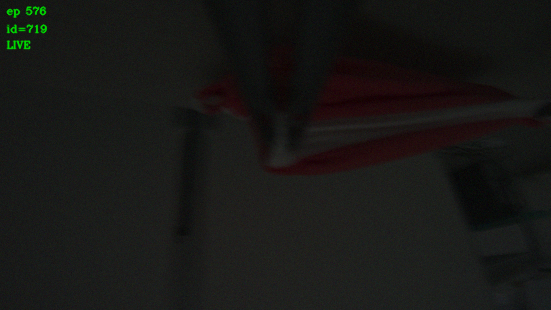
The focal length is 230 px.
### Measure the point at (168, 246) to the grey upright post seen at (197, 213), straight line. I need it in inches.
3.3 inches or so.

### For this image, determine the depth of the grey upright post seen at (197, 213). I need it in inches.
Its depth is about 19.7 inches.

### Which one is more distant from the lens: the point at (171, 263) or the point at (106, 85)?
The point at (171, 263) is more distant.

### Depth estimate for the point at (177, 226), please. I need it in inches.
Looks like 18.9 inches.

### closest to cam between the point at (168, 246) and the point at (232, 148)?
I'd say the point at (168, 246).

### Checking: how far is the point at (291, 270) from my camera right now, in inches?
Roughly 20.8 inches.

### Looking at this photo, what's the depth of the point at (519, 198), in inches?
I'd estimate 56.1 inches.

